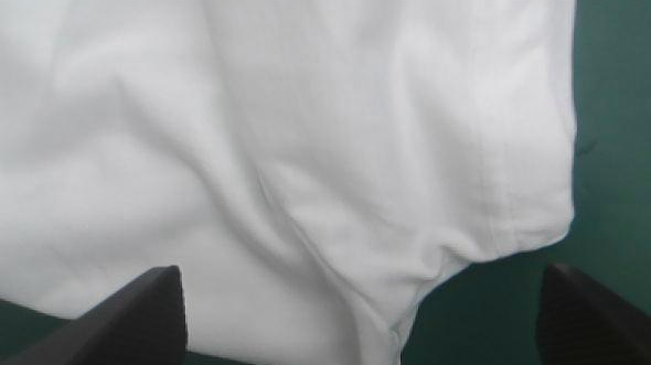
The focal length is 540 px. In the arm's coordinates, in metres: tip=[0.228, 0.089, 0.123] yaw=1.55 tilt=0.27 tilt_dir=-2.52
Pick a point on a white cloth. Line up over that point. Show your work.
White cloth: pixel (315, 115)
Where the gripper would land: (376, 254)
Gap right in the picture ~ -0.021 m
Gap up in the picture ~ 0.039 m
Picture right, in the arm's axes = (cos(yaw), sin(yaw)) = (cos(1.55), sin(1.55)) = (0.021, 1.000)
Picture up, in the arm's axes = (-sin(yaw), cos(yaw)) = (-1.000, 0.021)
Move = gap right * picture right + gap up * picture up = -0.021 * (0.021, 1.000) + 0.039 * (-1.000, 0.021) = (-0.039, -0.020) m
Goal = tip + move = (0.228, 0.089) + (-0.039, -0.020) = (0.189, 0.069) m
Length of the move = sqrt((-0.039)**2 + (-0.020)**2) = 0.044 m
Lined up before moving (within 0.02 m)? 0.044 >= 0.02, so no
